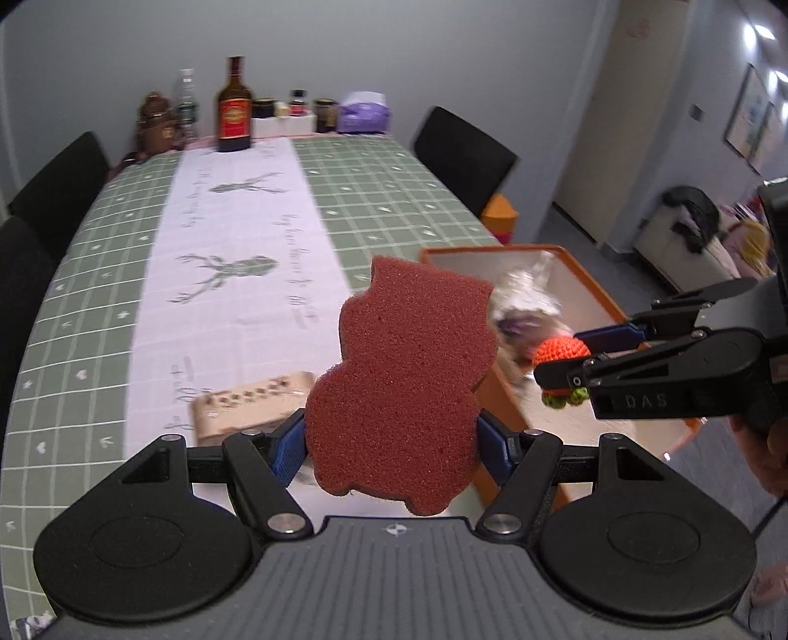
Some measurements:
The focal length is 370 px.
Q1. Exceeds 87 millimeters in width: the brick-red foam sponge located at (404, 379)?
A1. No

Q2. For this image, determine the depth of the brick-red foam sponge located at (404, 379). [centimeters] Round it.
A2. I'd estimate 15 centimeters.

